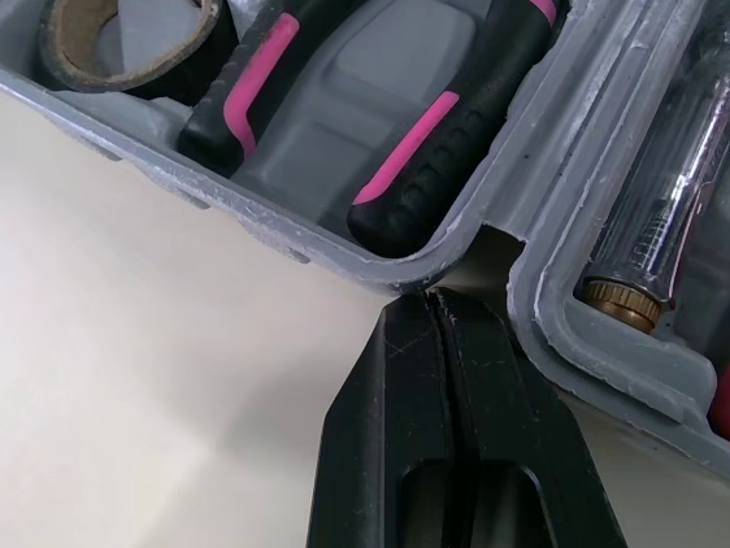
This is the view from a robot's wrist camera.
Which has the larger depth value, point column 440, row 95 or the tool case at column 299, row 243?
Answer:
point column 440, row 95
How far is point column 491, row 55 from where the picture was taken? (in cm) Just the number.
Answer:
9.8
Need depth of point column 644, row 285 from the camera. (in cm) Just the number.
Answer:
8.3
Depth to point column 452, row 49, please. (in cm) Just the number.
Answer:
11.3
